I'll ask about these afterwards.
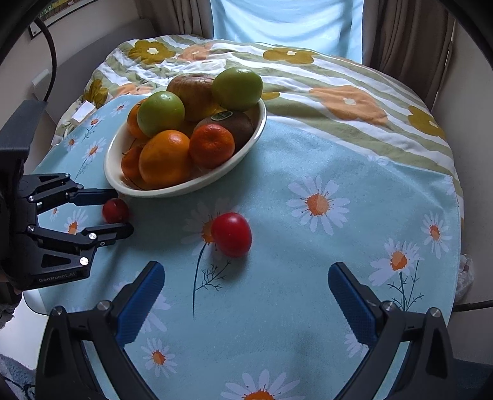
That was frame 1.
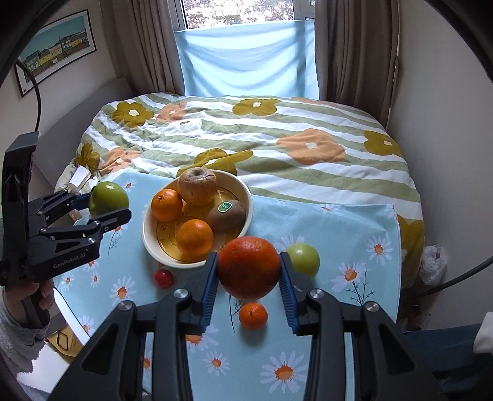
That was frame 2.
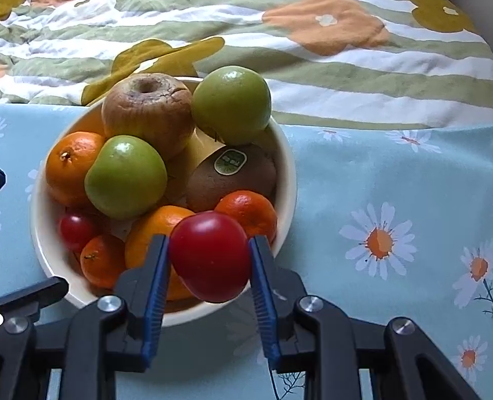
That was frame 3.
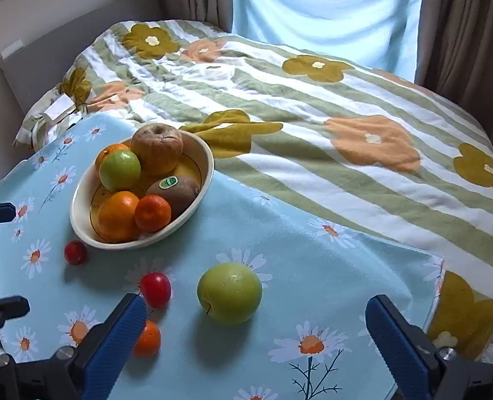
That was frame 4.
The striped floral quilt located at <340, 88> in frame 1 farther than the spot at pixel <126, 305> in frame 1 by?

53.3 cm

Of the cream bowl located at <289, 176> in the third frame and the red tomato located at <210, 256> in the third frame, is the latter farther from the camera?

no

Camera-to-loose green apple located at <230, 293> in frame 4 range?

19.7 cm

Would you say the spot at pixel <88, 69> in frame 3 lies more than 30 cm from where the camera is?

yes

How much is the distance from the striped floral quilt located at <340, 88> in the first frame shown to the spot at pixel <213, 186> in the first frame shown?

70.0 cm

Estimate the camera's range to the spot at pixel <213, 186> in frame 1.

19.2 cm

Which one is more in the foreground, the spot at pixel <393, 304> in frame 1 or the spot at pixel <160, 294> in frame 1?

the spot at pixel <393, 304> in frame 1

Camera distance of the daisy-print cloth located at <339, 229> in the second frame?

29.6 cm

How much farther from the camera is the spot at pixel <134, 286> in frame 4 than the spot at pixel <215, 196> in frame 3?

5.7 cm

